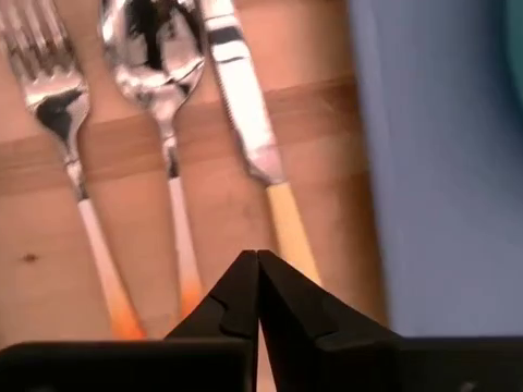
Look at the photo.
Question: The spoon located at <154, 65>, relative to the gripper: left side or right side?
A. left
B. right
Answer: A

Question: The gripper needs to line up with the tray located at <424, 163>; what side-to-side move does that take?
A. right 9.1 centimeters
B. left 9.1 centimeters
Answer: A

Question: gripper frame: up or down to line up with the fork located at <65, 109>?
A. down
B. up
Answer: B

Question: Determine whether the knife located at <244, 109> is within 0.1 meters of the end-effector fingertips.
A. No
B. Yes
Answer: B

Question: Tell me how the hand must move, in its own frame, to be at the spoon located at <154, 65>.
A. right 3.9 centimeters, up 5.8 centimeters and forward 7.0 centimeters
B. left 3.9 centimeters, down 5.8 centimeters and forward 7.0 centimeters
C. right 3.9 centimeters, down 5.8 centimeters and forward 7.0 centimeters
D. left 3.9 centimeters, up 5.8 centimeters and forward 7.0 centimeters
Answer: D

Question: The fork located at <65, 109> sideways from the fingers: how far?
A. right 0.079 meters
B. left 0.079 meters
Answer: B

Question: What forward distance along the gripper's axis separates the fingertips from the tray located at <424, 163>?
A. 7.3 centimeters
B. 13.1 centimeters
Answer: A

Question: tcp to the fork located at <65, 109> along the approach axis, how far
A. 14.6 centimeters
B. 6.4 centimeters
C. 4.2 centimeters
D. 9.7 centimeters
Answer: B

